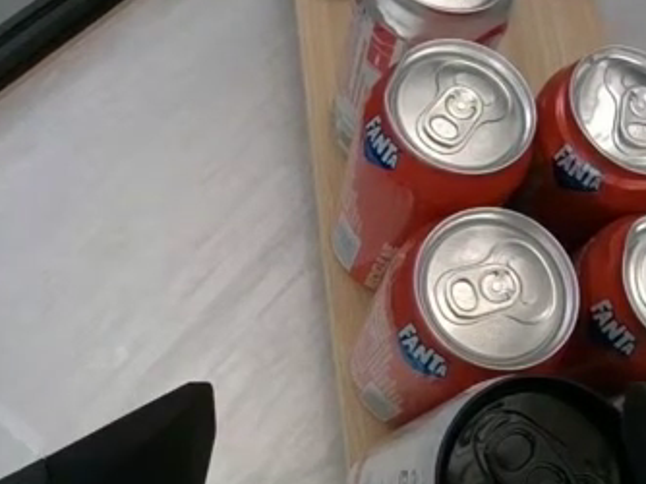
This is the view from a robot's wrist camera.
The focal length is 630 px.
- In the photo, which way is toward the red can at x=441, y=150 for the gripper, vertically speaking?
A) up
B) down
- A) up
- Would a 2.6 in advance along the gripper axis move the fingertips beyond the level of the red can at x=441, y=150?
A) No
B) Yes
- A) No
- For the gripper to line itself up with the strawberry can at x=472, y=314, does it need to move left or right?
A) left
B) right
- B) right
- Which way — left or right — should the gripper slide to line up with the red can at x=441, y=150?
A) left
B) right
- B) right
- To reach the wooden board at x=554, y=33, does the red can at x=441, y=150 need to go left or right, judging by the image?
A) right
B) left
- A) right
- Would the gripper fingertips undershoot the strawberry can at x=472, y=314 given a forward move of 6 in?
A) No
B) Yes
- A) No
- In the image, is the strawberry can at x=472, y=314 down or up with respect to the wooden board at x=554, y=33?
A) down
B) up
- A) down
